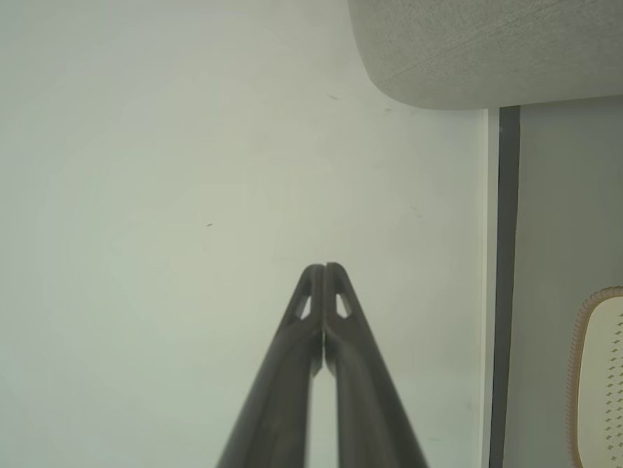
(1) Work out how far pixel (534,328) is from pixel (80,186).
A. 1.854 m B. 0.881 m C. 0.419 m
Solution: B
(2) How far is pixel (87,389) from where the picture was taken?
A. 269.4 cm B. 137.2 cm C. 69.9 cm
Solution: C
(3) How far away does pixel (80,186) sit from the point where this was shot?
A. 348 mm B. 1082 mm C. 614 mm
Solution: C
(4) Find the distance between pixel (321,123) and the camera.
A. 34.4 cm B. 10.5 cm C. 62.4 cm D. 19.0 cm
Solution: C
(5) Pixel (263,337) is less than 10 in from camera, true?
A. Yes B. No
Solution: B
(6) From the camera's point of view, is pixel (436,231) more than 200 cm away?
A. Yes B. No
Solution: B
